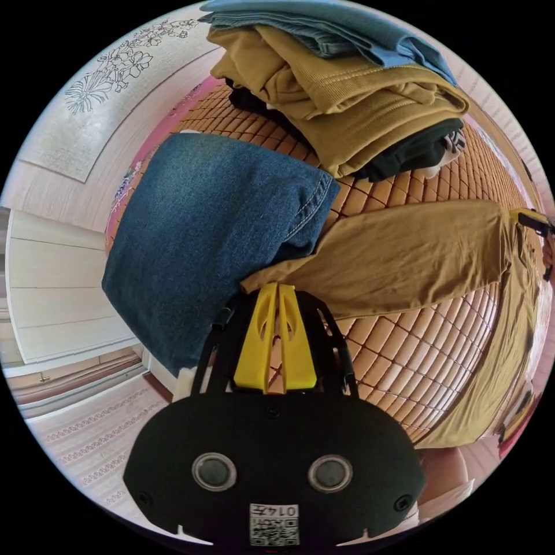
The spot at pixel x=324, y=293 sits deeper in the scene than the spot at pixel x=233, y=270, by 35 millimetres.
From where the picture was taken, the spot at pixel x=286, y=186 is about 160 millimetres away.
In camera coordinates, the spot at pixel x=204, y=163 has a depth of 180 millimetres.
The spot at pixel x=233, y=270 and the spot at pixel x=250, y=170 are 125 millimetres apart.
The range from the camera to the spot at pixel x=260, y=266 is 174 millimetres.
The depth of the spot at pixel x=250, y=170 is 170 millimetres.
